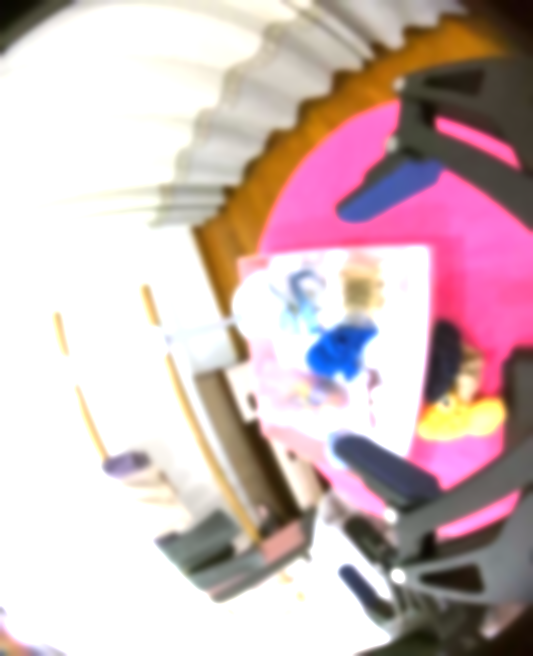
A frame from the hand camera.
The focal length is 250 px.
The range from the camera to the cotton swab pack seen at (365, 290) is 8.6 inches.
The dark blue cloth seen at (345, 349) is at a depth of 9.4 inches.
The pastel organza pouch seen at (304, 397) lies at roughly 12.5 inches from the camera.
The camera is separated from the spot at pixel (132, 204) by 39.1 inches.
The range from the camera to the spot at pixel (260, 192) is 47.2 inches.
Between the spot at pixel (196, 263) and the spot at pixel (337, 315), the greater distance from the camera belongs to the spot at pixel (196, 263).
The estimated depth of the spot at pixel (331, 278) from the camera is 9.3 inches.
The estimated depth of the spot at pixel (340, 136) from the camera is 8.1 inches.
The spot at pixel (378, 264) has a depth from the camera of 8.3 inches.
